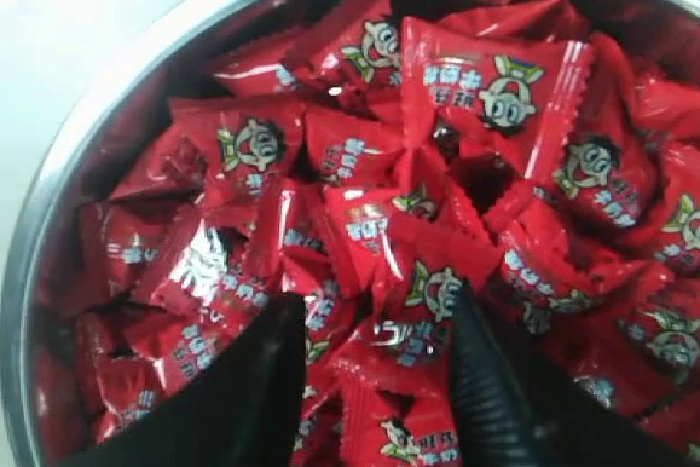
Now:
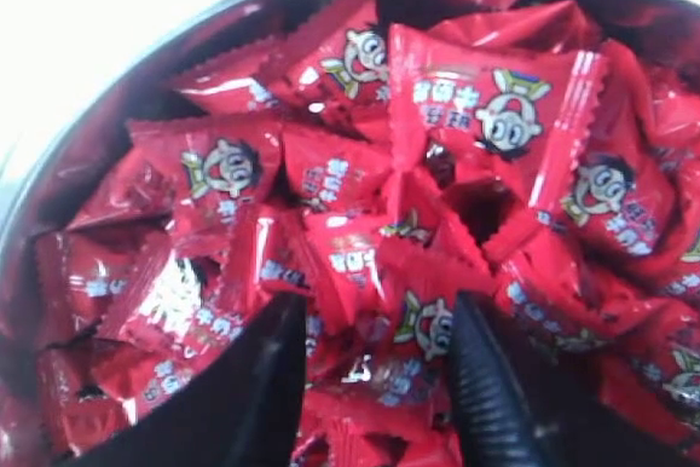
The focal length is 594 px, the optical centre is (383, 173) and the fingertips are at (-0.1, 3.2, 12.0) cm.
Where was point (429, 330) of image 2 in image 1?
[438, 295]
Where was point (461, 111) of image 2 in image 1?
[465, 92]
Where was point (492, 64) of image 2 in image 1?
[493, 51]
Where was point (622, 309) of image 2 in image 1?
[607, 270]
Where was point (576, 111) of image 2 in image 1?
[566, 94]
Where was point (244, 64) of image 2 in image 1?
[272, 51]
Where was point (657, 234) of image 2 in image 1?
[640, 207]
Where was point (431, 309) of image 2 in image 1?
[438, 276]
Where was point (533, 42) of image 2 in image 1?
[529, 33]
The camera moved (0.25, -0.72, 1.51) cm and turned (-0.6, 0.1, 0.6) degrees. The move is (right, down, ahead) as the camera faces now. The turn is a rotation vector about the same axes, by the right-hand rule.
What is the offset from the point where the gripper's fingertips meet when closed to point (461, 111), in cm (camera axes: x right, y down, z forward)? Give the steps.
Match in image 1: (465, 92)
Lens distortion: small
With the camera's turn undone = (465, 92) rotated by (0.6, -0.1, -0.6) degrees = (463, 85)
Shift in y = 85 - 111 = -26 px
Pixels from centre = 85 - 173 = -88 px
Depth = (focal length × move down - pixels from centre × move ahead) / shift = (594 × (-0.72) - (-88) × 1.51) / (-26) = (-427.68 - (-132.88)) / (-26) = -294.8 / (-26) = 11.3 cm
Right of the camera = (x - centre x) × depth / focal length = (461 - 383) × 11.3 / 594 = 1.5 cm
Down from the camera = (y - centre y) × depth / focal length = (111 - 173) × 11.3 / 594 = -1.2 cm
Offset = (right, down, depth) - fingertips = (1.5, -1.2, 11.3) - (-0.1, 3.2, 12.0) = (1.6, -4.4, -0.7) cm
Between the fingers? no
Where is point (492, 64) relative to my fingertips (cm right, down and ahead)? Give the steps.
Match in image 1: (493, 51)
Lens distortion: small
With the camera's turn undone = (493, 51) rotated by (0.6, -0.1, -0.6) degrees = (491, 43)
Shift in y = 43 - 64 = -21 px
Pixels from centre = 43 - 173 = -130 px
Depth = (focal length × move down - pixels from centre × move ahead) / shift = (594 × (-0.72) - (-130) × 1.51) / (-21) = (-427.68 - (-196.3)) / (-21) = -231.38 / (-21) = 11.0 cm
Right of the camera = (x - centre x) × depth / focal length = (492 - 383) × 11.0 / 594 = 2.0 cm
Down from the camera = (y - centre y) × depth / focal length = (64 - 173) × 11.0 / 594 = -2.0 cm
Offset = (right, down, depth) - fingertips = (2.0, -2.0, 11.0) - (-0.1, 3.2, 12.0) = (2.1, -5.2, -1.0) cm
Between the fingers? no
